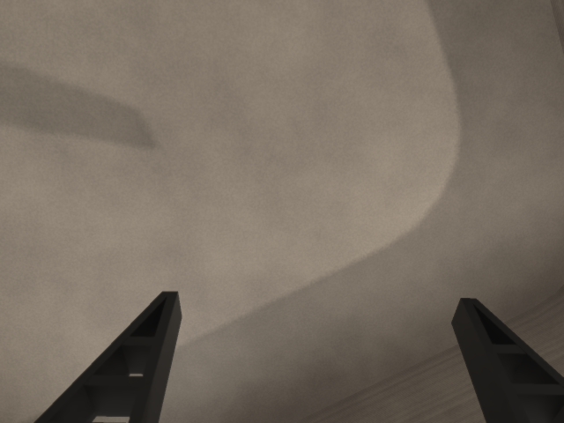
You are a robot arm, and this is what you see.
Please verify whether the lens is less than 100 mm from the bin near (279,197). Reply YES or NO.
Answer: NO
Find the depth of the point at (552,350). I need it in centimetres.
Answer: I'd estimate 16.9 cm.
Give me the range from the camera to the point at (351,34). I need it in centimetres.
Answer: 15.3 cm.
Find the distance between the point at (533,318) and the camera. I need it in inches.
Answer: About 7.3 in.
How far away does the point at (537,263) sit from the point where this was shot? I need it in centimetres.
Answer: Maybe 18.6 cm.
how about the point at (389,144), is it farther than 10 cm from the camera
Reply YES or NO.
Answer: YES
